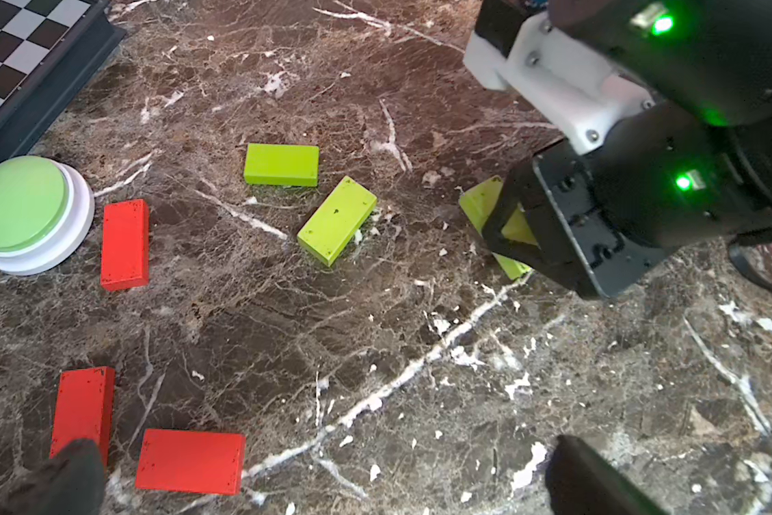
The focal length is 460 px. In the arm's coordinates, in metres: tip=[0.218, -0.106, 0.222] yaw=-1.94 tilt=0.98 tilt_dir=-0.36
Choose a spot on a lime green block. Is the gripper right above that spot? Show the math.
Lime green block: pixel (340, 217)
Where the gripper would land: (328, 470)
Offset right in the image ≈ 0.010 m
Offset up in the image ≈ 0.153 m
Image right, in the arm's axes = (cos(yaw), sin(yaw)) = (cos(-1.94), sin(-1.94)) = (-0.361, -0.933)
Image up, in the arm's axes = (-sin(yaw), cos(yaw)) = (0.933, -0.361)
Move = offset right × image right + offset up × image up = 0.010 × (-0.361, -0.933) + 0.153 × (0.933, -0.361) = (0.139, -0.065) m
Goal = tip + move = (0.218, -0.106) + (0.139, -0.065) = (0.357, -0.171) m
Distance to move = √(0.139² + (-0.065)²) = 0.153 m
Lined up (within 0.02 m)? 0.153 ≥ 0.02, so no
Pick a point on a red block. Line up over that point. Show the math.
Red block: pixel (190, 461)
Where the gripper would land: (328, 470)
Offset right in the image ≈ -0.082 m
Offset up in the image ≈ 0.004 m
Image right, in the arm's axes = (cos(yaw), sin(yaw)) = (cos(-1.94), sin(-1.94)) = (-0.361, -0.933)
Image up, in the arm's axes = (-sin(yaw), cos(yaw)) = (0.933, -0.361)
Move = offset right × image right + offset up × image up = -0.082 × (-0.361, -0.933) + 0.004 × (0.933, -0.361) = (0.033, 0.075) m
Goal = tip + move = (0.218, -0.106) + (0.033, 0.075) = (0.251, -0.031) m
Distance to move = √(0.033² + 0.075²) = 0.082 m
Already lined up (within 0.02 m)? 0.082 ≥ 0.02, so no
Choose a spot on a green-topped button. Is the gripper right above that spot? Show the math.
Green-topped button: pixel (16, 202)
Where the gripper would land: (328, 470)
Offset right in the image ≈ -0.223 m
Offset up in the image ≈ 0.157 m
Image right, in the arm's axes = (cos(yaw), sin(yaw)) = (cos(-1.94), sin(-1.94)) = (-0.361, -0.933)
Image up, in the arm's axes = (-sin(yaw), cos(yaw)) = (0.933, -0.361)
Move = offset right × image right + offset up × image up = -0.223 × (-0.361, -0.933) + 0.157 × (0.933, -0.361) = (0.227, 0.151) m
Goal = tip + move = (0.218, -0.106) + (0.227, 0.151) = (0.445, 0.045) m
Distance to move = √(0.227² + 0.151²) = 0.273 m
Lined up (within 0.02 m)? 0.273 ≥ 0.02, so no
